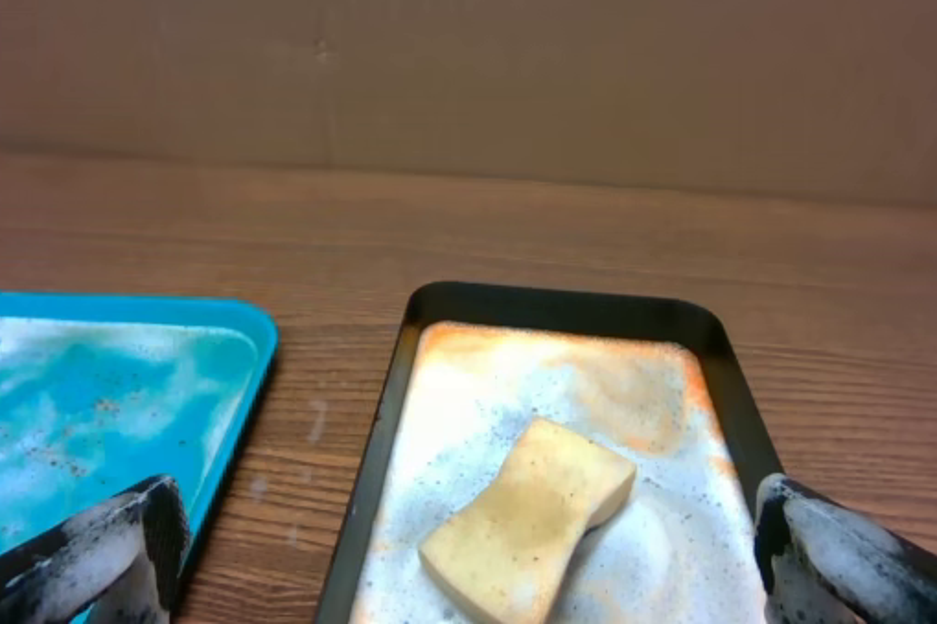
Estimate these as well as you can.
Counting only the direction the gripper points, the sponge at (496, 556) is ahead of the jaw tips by 3.8 inches.
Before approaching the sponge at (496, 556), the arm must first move 0.4 inches to the right and 4.7 inches down.
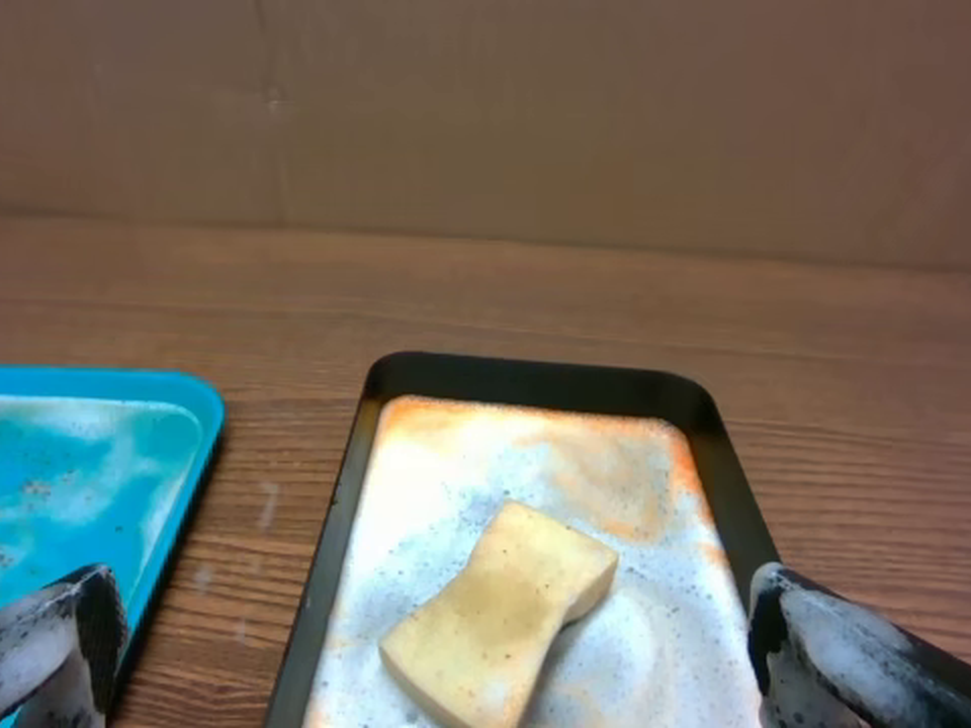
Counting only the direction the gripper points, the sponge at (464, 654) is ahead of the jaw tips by 3.8 inches.
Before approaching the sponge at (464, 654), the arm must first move 0.4 inches to the right and 4.7 inches down.
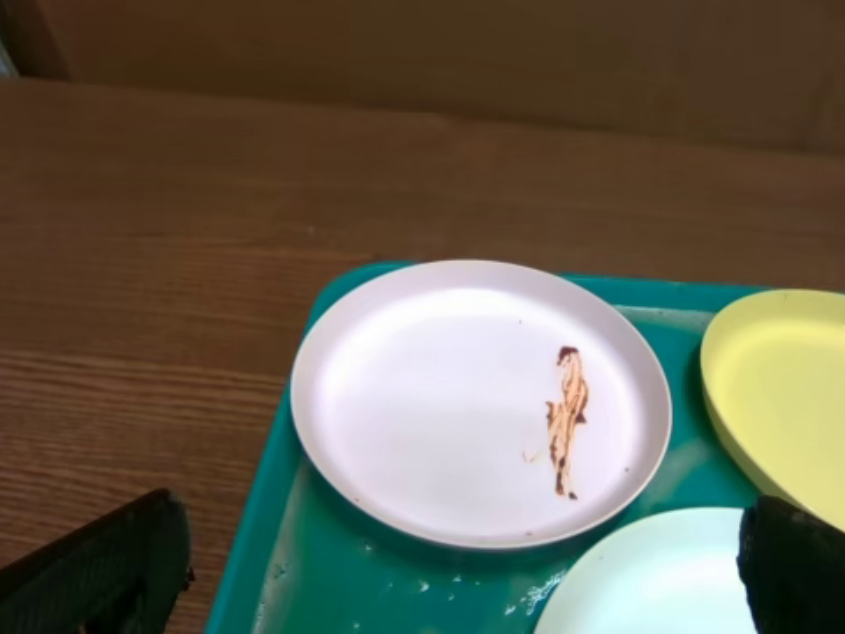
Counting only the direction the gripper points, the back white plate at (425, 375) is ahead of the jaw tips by 7.4 inches.
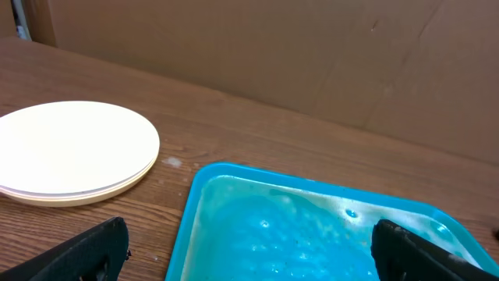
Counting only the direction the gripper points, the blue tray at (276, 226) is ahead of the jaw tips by 6.3 inches.
